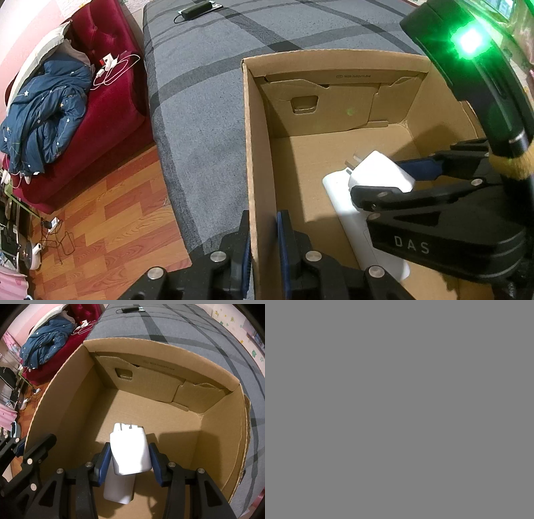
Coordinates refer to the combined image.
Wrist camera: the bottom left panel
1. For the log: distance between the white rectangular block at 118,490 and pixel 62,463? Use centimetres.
~10.4 cm
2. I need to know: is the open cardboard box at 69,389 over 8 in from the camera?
nope
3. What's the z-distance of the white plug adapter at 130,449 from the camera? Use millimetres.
The white plug adapter at 130,449 sits about 106 mm away.
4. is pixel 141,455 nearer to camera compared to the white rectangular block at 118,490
yep
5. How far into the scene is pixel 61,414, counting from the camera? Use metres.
Maybe 0.112 m.
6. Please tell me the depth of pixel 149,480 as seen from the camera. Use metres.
It's roughly 0.144 m from the lens.
